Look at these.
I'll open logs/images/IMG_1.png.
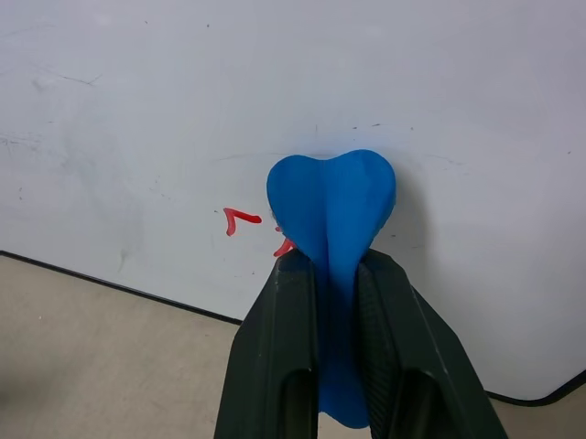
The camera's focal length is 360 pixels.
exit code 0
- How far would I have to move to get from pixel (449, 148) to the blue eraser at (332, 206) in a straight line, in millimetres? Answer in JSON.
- {"result_mm": 37}
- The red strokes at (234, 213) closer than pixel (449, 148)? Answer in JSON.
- {"result": false}
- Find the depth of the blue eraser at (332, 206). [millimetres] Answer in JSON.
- {"result_mm": 91}
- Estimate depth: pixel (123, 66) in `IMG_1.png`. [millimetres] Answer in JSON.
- {"result_mm": 106}
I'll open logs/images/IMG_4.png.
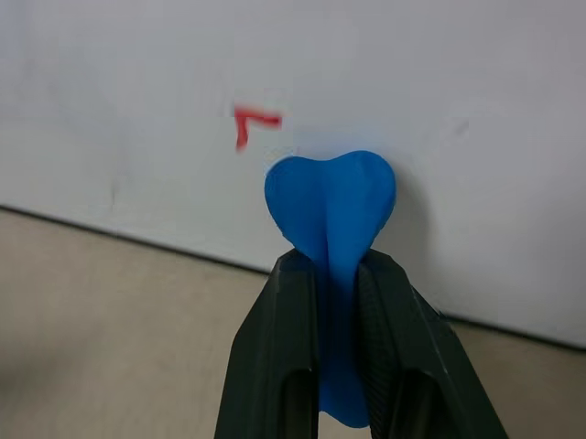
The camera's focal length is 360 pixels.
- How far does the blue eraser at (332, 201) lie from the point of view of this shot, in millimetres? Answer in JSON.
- {"result_mm": 93}
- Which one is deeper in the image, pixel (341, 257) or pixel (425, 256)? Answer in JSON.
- {"result": "pixel (425, 256)"}
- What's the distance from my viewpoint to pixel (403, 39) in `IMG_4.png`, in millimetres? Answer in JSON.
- {"result_mm": 79}
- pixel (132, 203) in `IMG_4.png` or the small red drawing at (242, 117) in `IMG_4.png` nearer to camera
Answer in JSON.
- {"result": "small red drawing at (242, 117) in `IMG_4.png`"}
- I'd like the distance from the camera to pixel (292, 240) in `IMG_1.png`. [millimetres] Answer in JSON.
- {"result_mm": 88}
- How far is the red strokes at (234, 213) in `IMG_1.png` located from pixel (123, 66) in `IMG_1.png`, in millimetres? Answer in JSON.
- {"result_mm": 59}
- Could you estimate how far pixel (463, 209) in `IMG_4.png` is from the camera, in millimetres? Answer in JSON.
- {"result_mm": 105}
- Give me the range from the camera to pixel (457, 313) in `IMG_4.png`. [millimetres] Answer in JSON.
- {"result_mm": 138}
